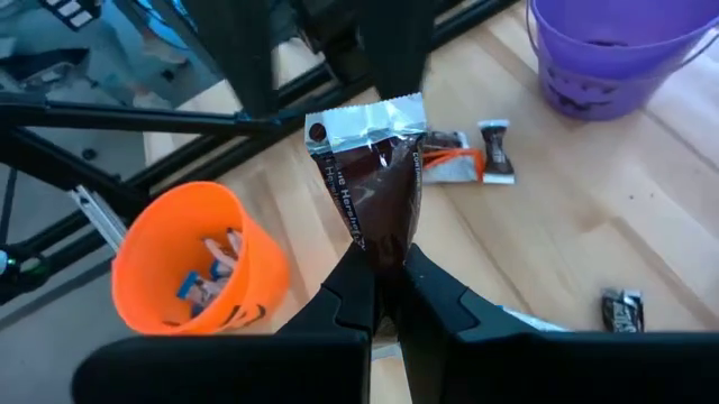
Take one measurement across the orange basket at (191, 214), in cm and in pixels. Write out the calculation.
Physical size ≈ 16.4 cm
Edges: (116, 258), (284, 258)
Size in pixels = 284 − 116 = 168 px
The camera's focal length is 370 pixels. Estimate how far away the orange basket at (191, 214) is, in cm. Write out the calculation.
Depth = focal length × physical size / size in pixels = 370 × 16.4 / 168 = 36.1 cm
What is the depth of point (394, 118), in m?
0.09
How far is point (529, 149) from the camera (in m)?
0.39
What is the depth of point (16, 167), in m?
0.39
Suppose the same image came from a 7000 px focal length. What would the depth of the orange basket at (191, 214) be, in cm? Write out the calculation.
Depth = focal length × physical size / size in pixels = 7000 × 16.4 / 168 = 683.3 cm
